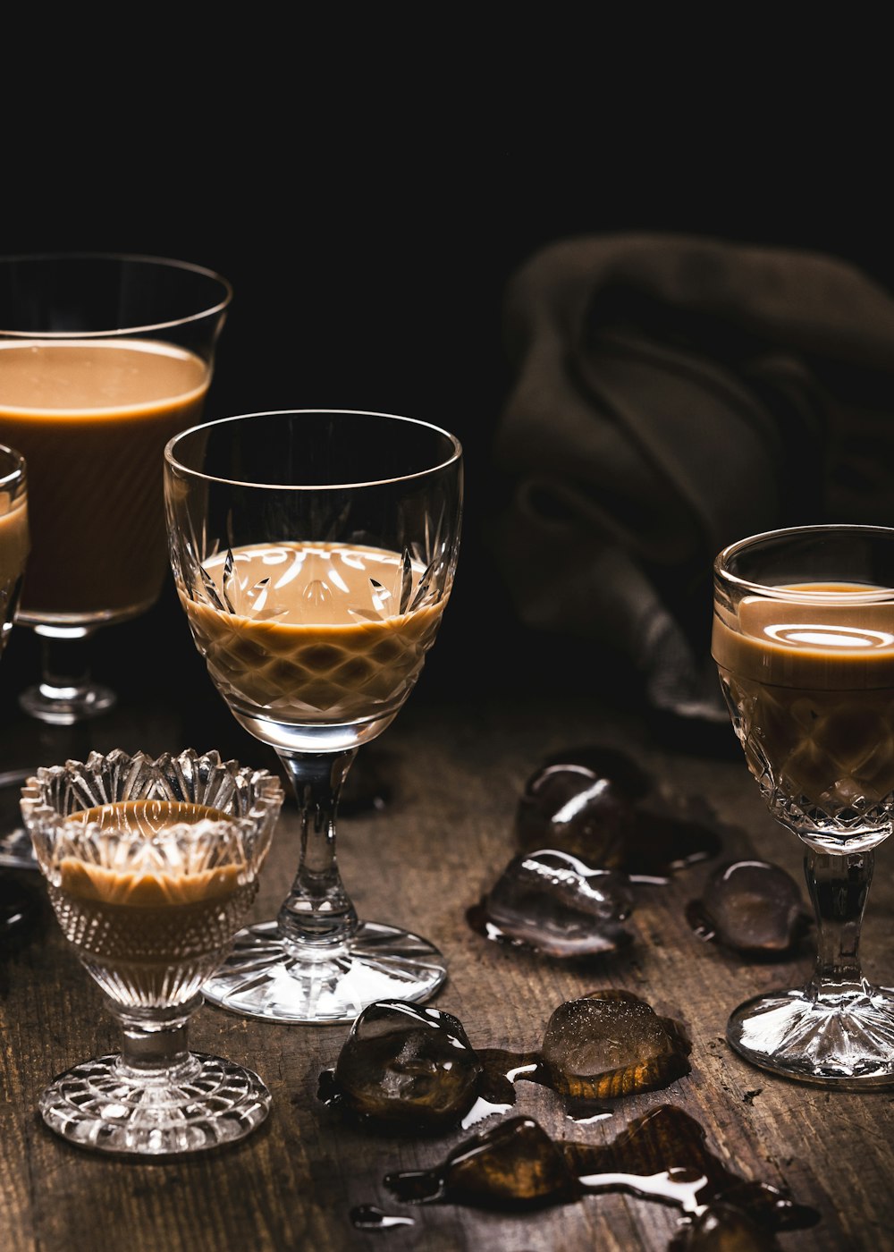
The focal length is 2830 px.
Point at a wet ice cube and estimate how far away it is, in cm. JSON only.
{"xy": [494, 1172], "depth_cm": 55.1}
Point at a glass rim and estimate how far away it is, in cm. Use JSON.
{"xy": [309, 486], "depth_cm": 62.5}
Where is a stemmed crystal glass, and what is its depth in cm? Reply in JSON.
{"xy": [316, 655], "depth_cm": 60.1}
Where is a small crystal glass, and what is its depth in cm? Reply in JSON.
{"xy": [153, 936], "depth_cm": 55.9}
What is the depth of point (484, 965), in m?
0.644
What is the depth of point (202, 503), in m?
0.612
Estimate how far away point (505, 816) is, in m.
0.717
